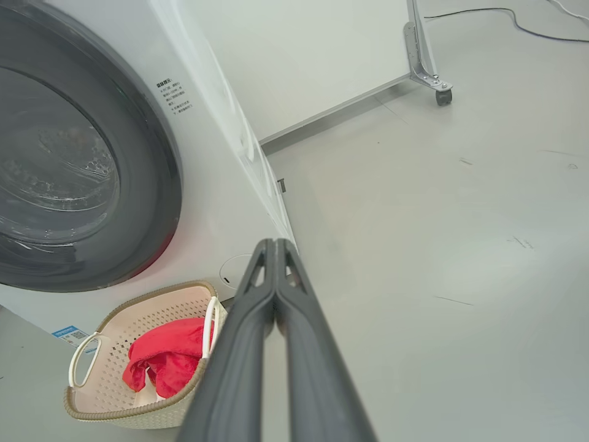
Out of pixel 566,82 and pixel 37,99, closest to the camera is pixel 37,99.
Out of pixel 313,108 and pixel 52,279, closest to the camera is pixel 52,279.
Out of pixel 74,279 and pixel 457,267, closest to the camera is pixel 74,279.
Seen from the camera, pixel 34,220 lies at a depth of 47.4 centimetres.
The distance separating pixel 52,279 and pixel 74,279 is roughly 3.9 centimetres.
